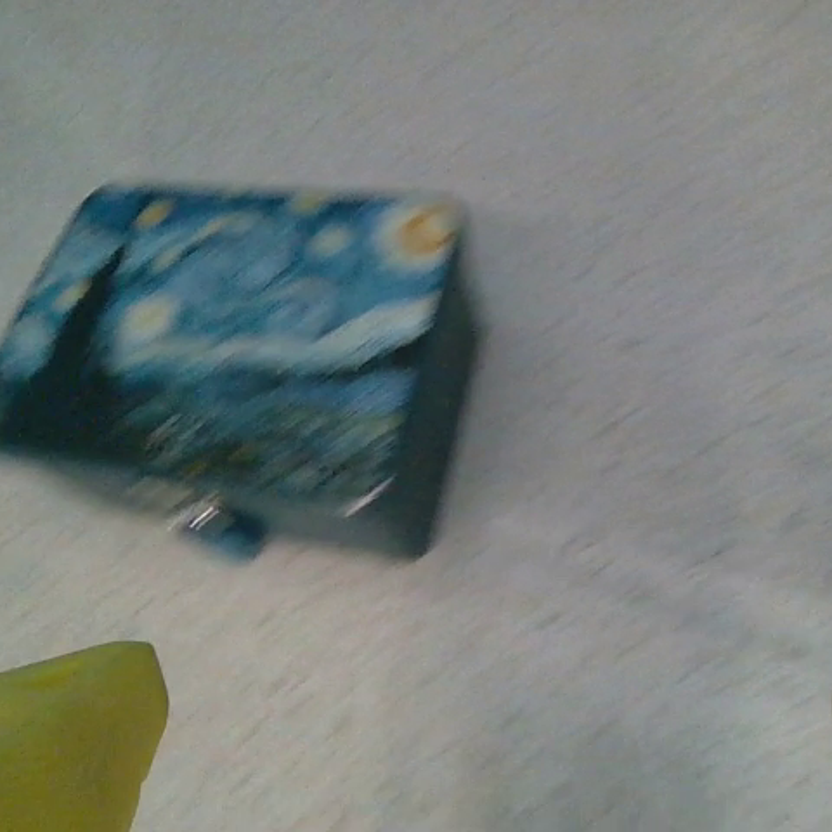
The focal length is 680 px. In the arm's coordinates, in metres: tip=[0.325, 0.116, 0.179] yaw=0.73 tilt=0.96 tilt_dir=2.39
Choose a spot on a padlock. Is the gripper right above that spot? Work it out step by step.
Padlock: pixel (219, 519)
Going straight down, the gripper lands at: (559, 742)
Gap right in the picture ≈ -0.125 m
Gap up in the picture ≈ 0.077 m
Picture right, in the arm's axes = (cos(yaw), sin(yaw)) = (cos(0.73), sin(0.73)) = (0.745, 0.667)
Picture up, in the arm's axes = (-sin(yaw), cos(yaw)) = (-0.667, 0.745)
Move = gap right * picture right + gap up * picture up = -0.125 * (0.745, 0.667) + 0.077 * (-0.667, 0.745) = (-0.144, -0.026) m
Goal = tip + move = (0.325, 0.116) + (-0.144, -0.026) = (0.181, 0.090) m
Length of the move = sqrt((-0.144)^2 + (-0.026)^2) = 0.146 m
Lined up (within 0.02 m)? 0.146 >= 0.02, so no
